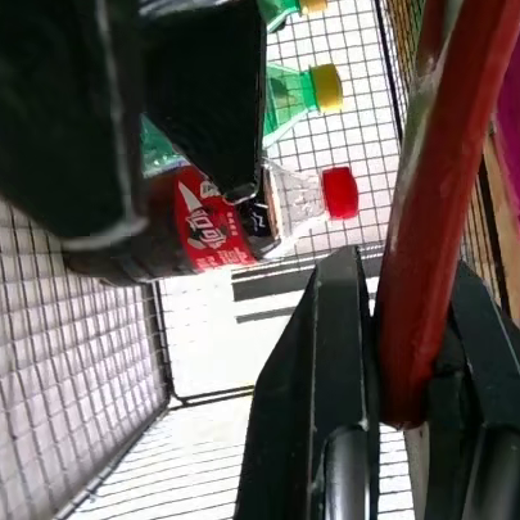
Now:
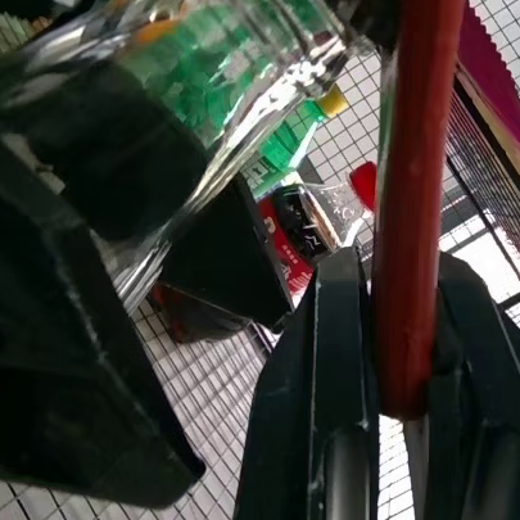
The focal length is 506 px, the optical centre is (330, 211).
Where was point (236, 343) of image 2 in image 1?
[129, 297]
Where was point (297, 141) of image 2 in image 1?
[276, 124]
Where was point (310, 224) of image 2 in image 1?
[263, 203]
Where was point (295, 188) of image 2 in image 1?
[261, 161]
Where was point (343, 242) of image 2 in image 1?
[287, 236]
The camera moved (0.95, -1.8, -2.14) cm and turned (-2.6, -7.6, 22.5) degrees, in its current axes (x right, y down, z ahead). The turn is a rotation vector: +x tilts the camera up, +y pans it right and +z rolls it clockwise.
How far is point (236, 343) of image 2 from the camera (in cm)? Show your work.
Same point in image 1: (129, 297)
Lens distortion: small
Without the rotation = (129, 297) rotated by (2.6, 7.6, -22.5) degrees = (244, 326)
Disparity in y = 326 - 343 = -17 px
Pixels from centre = 326 - 211 = 115 px
Depth = (focal length · move down - pixels from centre · move ahead) / disparity = (506 · (-1.8) - 115 · (-2.14)) / (-17) = (-910.8 - (-246.1)) / (-17) = -664.7 / (-17) = 39.1 cm
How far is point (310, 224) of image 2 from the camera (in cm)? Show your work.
Same point in image 1: (263, 203)
Lens distortion: small
Without the rotation = (263, 203) rotated by (2.6, 7.6, -22.5) degrees = (326, 194)
Disparity in y = 194 - 224 = -30 px
Pixels from centre = 194 - 211 = -17 px
Depth = (focal length · move down - pixels from centre · move ahead) / disparity = (506 · (-1.8) - (-17) · (-2.14)) / (-30) = (-910.8 - 36.38) / (-30) = -947.18 / (-30) = 31.6 cm
